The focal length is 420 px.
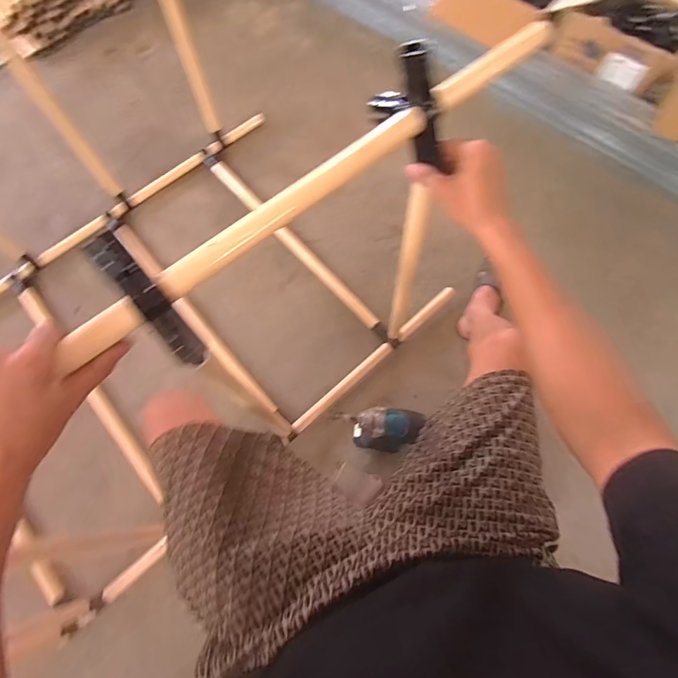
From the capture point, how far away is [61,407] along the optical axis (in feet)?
1.076

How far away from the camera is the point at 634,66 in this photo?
1151 mm

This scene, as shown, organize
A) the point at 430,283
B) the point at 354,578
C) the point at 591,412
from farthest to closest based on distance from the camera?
the point at 430,283
the point at 354,578
the point at 591,412

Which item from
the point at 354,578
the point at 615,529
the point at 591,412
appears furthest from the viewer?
the point at 354,578

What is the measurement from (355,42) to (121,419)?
1.503 meters

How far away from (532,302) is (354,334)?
706 millimetres

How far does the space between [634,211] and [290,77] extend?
116.5 centimetres

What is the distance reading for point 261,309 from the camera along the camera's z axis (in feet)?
3.830

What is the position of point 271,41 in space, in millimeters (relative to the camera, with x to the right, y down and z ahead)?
(-243, -1078, 1524)

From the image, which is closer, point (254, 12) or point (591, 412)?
point (591, 412)

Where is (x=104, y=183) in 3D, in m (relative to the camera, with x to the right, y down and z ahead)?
(-0.644, -0.427, 1.156)

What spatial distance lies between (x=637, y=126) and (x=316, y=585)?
1.433m

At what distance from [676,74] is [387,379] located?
115.5cm

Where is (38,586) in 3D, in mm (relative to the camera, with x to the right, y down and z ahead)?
(-646, 531, 905)

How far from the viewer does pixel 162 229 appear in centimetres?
123.1

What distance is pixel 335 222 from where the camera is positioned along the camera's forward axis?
1.276 m

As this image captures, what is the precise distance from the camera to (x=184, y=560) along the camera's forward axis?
1.661 ft

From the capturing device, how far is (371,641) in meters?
0.404

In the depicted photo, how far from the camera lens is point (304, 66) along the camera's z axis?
4.834 feet

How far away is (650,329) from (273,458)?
111.0cm

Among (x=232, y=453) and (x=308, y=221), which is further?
(x=308, y=221)

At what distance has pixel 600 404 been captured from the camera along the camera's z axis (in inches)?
14.97
